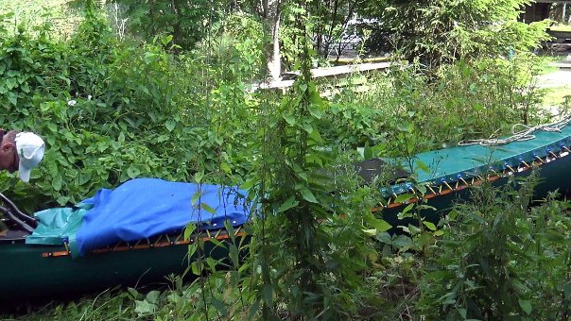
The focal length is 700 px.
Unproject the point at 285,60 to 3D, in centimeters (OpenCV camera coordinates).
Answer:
(1, -164, 1145)

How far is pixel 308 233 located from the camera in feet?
9.76

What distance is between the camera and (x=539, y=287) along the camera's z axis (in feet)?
10.2

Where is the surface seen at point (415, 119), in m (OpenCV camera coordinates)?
(1.27, -0.41, 6.86)

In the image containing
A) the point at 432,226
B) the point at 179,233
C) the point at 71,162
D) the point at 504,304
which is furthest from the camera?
the point at 71,162

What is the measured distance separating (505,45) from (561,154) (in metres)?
6.15

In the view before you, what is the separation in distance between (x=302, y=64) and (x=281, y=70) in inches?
330

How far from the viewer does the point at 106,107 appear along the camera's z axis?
625 cm

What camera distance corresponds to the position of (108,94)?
250 inches

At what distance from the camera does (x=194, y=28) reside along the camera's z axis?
9114mm

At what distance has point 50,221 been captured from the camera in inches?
186

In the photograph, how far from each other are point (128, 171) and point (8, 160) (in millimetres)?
1445

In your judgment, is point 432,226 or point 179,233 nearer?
point 432,226

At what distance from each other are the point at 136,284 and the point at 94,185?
50.7 inches

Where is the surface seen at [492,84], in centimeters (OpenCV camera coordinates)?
(216, -80, 732)

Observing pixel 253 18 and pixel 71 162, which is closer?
pixel 71 162

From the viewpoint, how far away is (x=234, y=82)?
24.7 ft

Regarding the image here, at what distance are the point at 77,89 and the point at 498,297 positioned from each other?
15.0 ft

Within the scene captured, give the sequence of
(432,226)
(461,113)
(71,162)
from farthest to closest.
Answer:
(461,113), (71,162), (432,226)

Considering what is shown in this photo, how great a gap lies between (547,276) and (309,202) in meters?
1.11

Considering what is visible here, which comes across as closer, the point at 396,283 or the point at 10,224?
the point at 396,283

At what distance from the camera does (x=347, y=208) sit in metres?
3.14

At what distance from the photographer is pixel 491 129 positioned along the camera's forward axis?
6.52m
